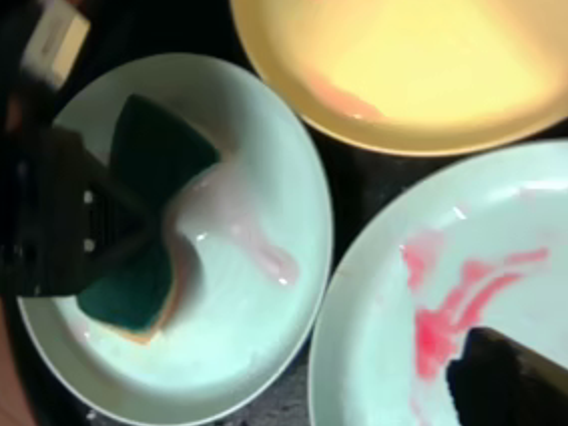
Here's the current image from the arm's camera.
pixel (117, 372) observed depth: 35 cm
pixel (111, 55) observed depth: 37 cm
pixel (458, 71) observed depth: 28 cm
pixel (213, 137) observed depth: 33 cm
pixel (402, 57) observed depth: 29 cm
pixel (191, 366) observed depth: 33 cm
